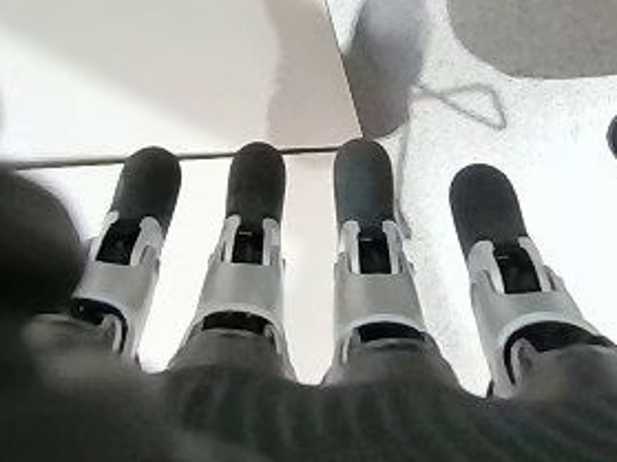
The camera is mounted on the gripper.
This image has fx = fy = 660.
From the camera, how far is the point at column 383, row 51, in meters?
About 0.559 meters
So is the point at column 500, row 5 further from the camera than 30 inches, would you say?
No
